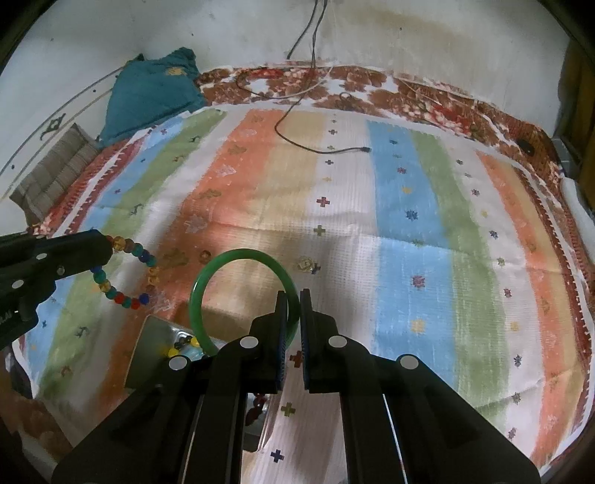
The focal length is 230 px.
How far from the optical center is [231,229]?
32.2cm

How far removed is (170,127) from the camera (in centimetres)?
51.3

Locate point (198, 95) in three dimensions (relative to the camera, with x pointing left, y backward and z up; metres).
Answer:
(0.340, -0.615, 0.513)

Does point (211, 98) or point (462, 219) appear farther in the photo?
point (211, 98)

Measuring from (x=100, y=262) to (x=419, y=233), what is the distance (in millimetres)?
363

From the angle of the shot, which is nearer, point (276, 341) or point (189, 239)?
point (276, 341)

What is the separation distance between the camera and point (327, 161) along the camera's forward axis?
0.407 meters

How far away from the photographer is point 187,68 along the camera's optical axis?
0.701 m

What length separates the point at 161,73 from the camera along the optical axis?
23.81 inches

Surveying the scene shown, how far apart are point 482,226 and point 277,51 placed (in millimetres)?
918

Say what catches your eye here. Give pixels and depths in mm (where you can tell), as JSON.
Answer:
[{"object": "green bangle", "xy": [238, 257]}, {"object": "open box", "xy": [149, 350], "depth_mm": 180}]

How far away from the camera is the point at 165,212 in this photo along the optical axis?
34.1 centimetres

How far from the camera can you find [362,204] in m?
0.341

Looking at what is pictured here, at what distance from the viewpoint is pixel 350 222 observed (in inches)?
12.54

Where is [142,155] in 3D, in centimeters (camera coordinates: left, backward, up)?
(40.7, -47.2, 23.5)

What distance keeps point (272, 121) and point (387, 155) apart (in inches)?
11.21

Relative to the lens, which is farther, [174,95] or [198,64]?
[198,64]

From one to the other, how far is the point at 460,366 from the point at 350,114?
1.984 ft
